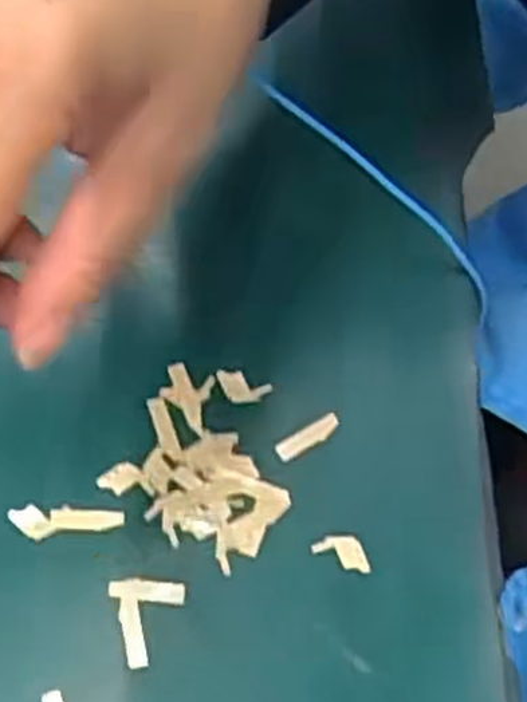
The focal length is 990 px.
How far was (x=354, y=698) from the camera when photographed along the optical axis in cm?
28.2

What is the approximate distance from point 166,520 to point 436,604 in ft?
0.27

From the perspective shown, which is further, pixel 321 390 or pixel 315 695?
pixel 321 390

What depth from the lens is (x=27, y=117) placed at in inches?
6.75

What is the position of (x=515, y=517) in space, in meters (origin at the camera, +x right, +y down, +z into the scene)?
(0.086, 0.057, 0.341)

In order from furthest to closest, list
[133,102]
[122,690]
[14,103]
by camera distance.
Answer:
[122,690] → [133,102] → [14,103]

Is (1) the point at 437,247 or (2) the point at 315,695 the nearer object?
(2) the point at 315,695

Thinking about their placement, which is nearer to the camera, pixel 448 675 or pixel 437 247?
pixel 448 675

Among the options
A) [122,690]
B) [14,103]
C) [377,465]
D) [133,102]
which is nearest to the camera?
[14,103]

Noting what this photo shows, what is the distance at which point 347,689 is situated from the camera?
0.926 ft

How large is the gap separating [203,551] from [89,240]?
12.6cm

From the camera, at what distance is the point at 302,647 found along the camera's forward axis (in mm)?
286

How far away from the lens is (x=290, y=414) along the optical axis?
12.37 inches

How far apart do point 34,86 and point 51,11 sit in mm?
14

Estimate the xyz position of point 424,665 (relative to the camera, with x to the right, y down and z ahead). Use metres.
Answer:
(0.046, 0.091, 0.286)

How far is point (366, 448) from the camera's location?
311 mm

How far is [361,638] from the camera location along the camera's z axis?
28.8 centimetres

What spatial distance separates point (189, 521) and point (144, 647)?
0.04 m

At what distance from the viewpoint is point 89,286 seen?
20.2 centimetres

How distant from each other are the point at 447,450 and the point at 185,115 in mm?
158

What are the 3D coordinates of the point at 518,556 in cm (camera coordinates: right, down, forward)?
(9.0, 7.3, 35.2)

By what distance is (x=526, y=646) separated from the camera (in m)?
0.39
